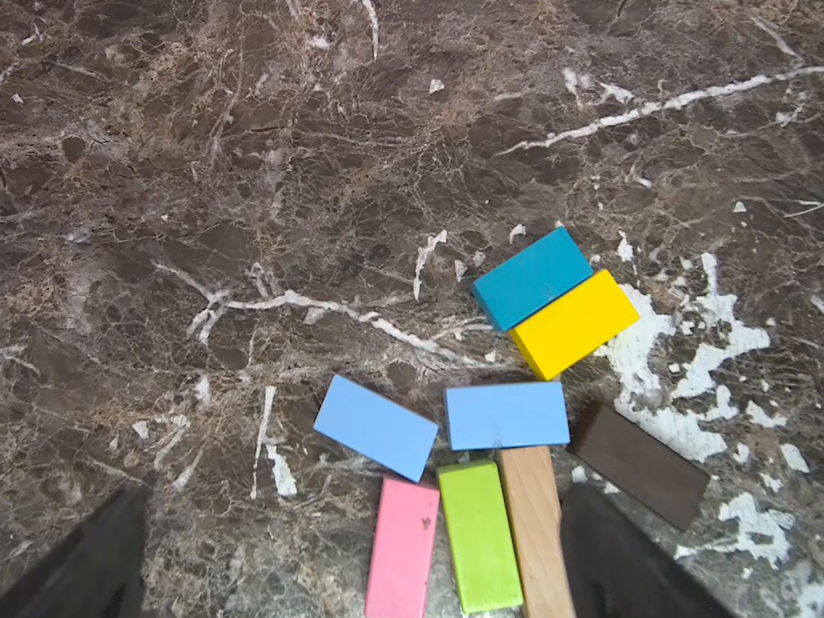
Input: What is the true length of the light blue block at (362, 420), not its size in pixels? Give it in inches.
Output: 2.4 inches
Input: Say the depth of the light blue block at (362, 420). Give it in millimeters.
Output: 250 millimeters
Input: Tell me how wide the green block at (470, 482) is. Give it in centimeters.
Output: 3.0 centimeters
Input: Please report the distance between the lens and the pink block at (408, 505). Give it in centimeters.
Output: 24.0 centimeters
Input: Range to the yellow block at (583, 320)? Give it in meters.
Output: 0.255 meters
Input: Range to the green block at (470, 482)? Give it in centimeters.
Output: 24.1 centimeters
